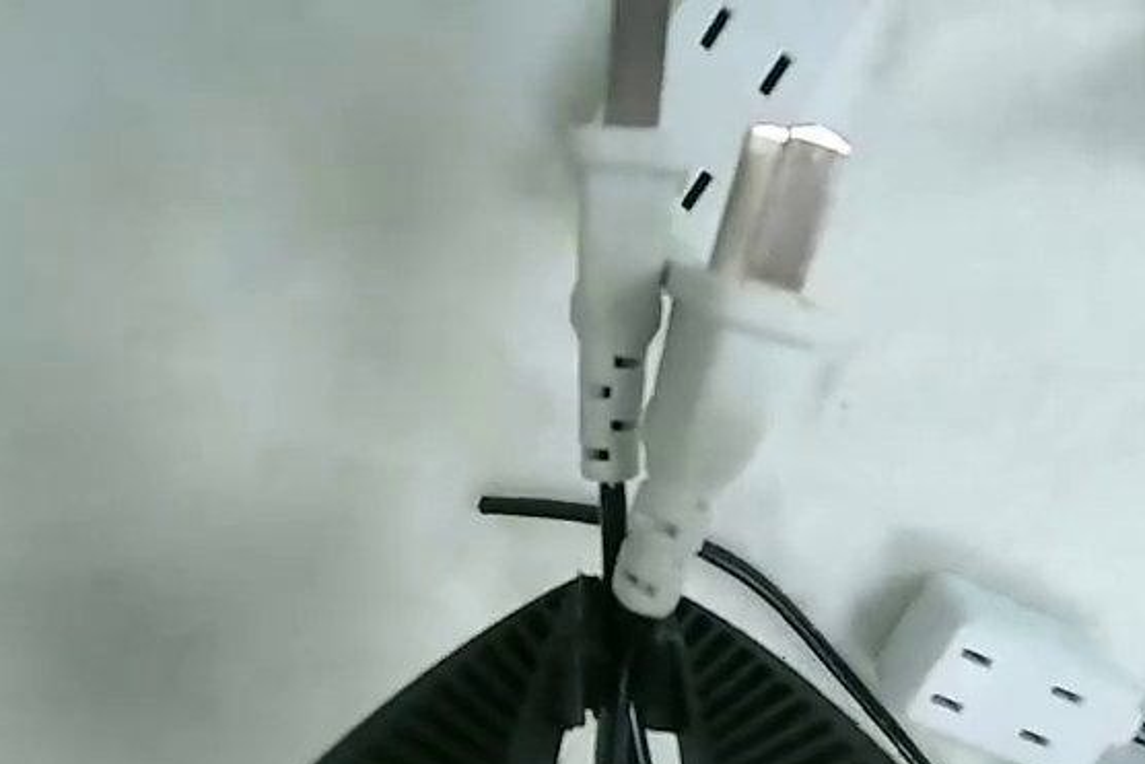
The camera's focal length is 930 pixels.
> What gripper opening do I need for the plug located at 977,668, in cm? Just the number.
3.0
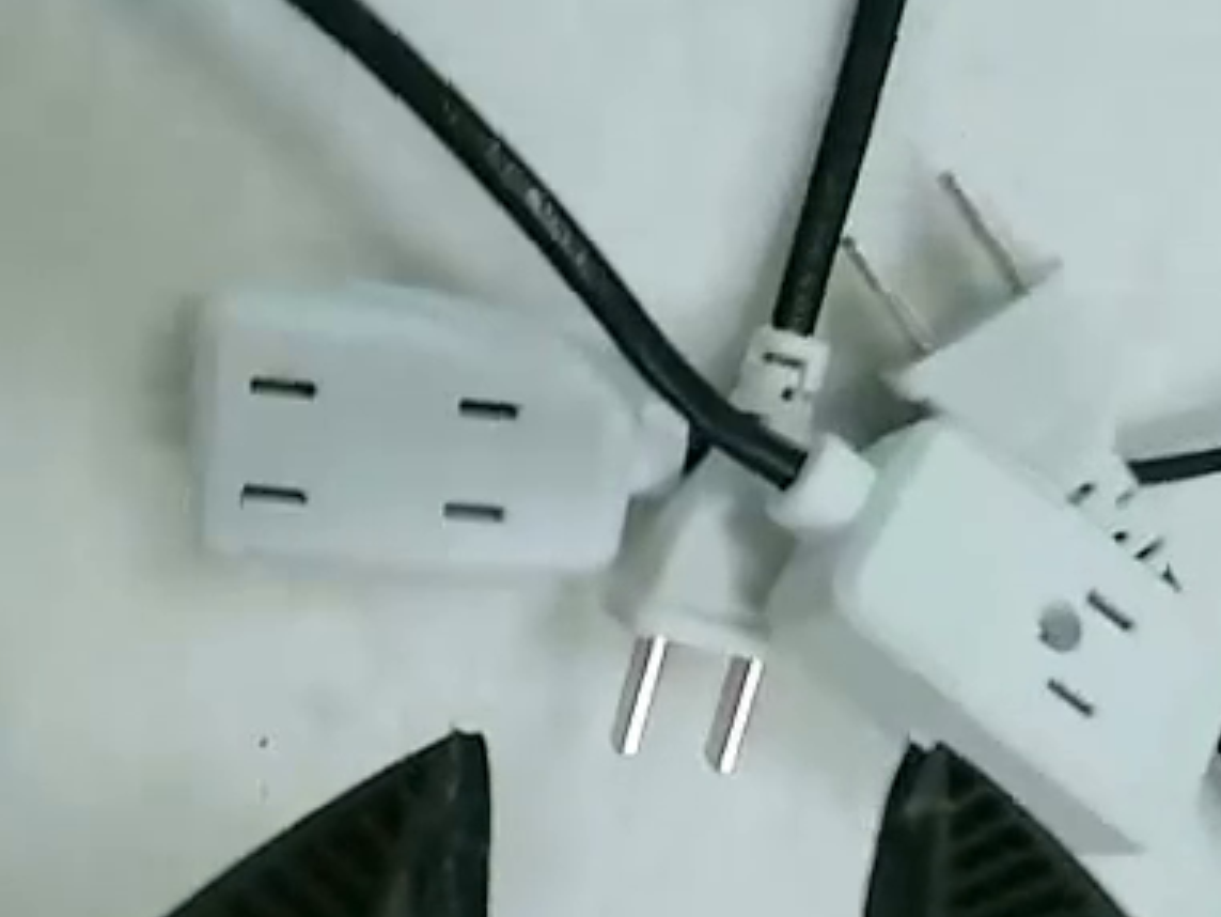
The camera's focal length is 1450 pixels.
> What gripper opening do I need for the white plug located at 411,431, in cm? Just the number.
3.1
